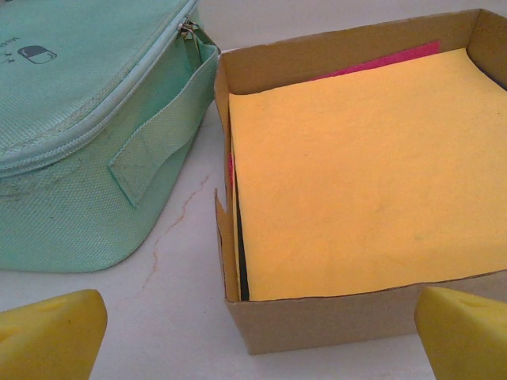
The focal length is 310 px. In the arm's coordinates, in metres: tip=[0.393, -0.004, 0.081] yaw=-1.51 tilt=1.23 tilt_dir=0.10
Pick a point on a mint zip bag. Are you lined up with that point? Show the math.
Mint zip bag: at (80, 134)
Spot straight below the gripper: (275, 369)
Gap right in the picture: about -0.080 m
Gap up in the picture: about 0.077 m
Picture right, in the arm's axes = (cos(yaw), sin(yaw)) = (cos(-1.51), sin(-1.51)) = (0.061, -0.998)
Picture up, in the arm's axes = (-sin(yaw), cos(yaw)) = (0.998, 0.061)
Move = gap right * picture right + gap up * picture up = -0.080 * (0.061, -0.998) + 0.077 * (0.998, 0.061) = (0.072, 0.085) m
Target = tip + move = (0.393, -0.004) + (0.072, 0.085) = (0.465, 0.081) m
Distance to move = sqrt(0.072^2 + 0.085^2) = 0.111 m
Lined up (within 0.02 m)? 0.111 >= 0.02, so no
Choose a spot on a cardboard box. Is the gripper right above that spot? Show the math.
Cardboard box: at (333, 321)
Spot straight below the gripper: (275, 369)
Gap right in the picture: about 0.026 m
Gap up in the picture: about 0.007 m
Picture right, in the arm's axes = (cos(yaw), sin(yaw)) = (cos(-1.51), sin(-1.51)) = (0.061, -0.998)
Picture up, in the arm's axes = (-sin(yaw), cos(yaw)) = (0.998, 0.061)
Move = gap right * picture right + gap up * picture up = 0.026 * (0.061, -0.998) + 0.007 * (0.998, 0.061) = (0.009, -0.026) m
Target = tip + move = (0.393, -0.004) + (0.009, -0.026) = (0.402, -0.030) m
Distance to move = sqrt(0.009^2 + (-0.026)^2) = 0.028 m
Lined up (within 0.02 m)? 0.028 >= 0.02, so no
